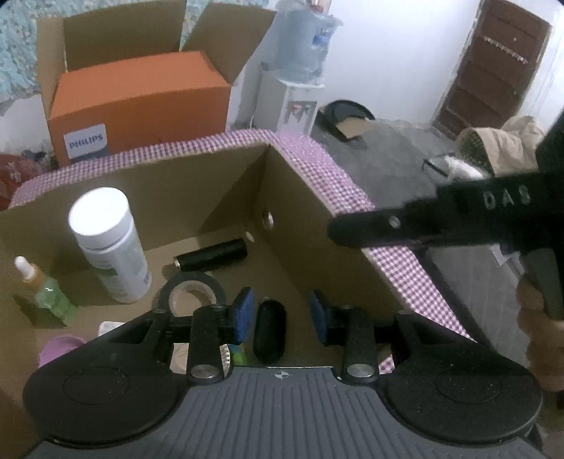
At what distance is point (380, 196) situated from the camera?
127.4 cm

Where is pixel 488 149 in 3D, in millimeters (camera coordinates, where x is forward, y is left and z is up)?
(493, -514, 209)

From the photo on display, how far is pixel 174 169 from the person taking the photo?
0.213 meters

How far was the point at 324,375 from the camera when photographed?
62 mm

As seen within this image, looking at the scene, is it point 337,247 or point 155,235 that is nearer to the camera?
point 337,247

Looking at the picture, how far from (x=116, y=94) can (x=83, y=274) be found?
1.283 ft

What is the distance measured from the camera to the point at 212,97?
1.687 feet

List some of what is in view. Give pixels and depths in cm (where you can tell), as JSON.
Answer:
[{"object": "open cardboard box", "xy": [310, 212], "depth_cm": 21.9}, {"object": "green dropper bottle", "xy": [46, 291]}, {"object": "black tape roll", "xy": [192, 295], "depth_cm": 23.7}, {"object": "white bottle", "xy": [109, 247], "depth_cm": 15.9}, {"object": "black cylinder", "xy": [212, 255], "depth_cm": 25.6}]

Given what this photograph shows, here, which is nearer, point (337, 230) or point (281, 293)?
point (337, 230)

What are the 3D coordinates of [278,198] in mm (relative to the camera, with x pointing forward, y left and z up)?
(257, 5, 33)

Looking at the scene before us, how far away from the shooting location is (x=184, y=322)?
0.092m

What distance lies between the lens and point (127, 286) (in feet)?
0.645

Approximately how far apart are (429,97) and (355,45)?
1210 mm

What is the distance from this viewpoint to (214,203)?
0.879 feet

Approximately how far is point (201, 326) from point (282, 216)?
0.184m

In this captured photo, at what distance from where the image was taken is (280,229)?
271 millimetres

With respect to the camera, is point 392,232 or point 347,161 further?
point 347,161

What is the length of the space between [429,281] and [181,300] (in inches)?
12.15
